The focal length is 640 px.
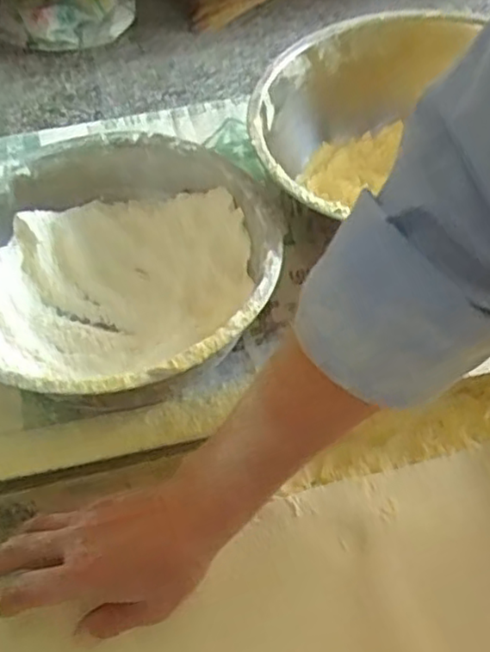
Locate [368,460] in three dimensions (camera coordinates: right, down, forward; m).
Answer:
(0.093, 0.104, 0.469)

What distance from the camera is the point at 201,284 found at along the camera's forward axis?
508mm

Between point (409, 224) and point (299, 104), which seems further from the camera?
point (299, 104)

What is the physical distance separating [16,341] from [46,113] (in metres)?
1.32

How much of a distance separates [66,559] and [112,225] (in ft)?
0.97

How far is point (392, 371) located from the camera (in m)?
0.32

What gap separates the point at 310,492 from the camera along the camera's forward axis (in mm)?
428

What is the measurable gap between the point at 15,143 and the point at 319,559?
469 millimetres

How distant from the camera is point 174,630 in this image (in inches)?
14.52

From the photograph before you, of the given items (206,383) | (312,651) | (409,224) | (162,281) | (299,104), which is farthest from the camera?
(299,104)

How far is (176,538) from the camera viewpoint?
13.10 inches

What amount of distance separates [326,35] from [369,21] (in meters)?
0.04

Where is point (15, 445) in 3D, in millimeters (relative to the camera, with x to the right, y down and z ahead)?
(-153, 83, 420)

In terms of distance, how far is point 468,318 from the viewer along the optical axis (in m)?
0.31

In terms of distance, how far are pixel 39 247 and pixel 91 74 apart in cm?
124.3

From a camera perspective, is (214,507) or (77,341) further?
(77,341)

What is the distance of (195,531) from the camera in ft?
1.09

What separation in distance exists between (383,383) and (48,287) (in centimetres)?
31.0

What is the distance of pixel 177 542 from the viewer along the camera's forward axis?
0.33 meters

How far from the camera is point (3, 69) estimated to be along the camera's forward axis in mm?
1806

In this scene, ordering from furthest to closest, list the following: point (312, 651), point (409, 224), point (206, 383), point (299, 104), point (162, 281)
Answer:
point (299, 104), point (162, 281), point (206, 383), point (312, 651), point (409, 224)

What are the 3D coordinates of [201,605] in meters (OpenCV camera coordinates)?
(-0.028, 0.179, 0.378)

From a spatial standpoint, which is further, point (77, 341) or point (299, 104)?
point (299, 104)
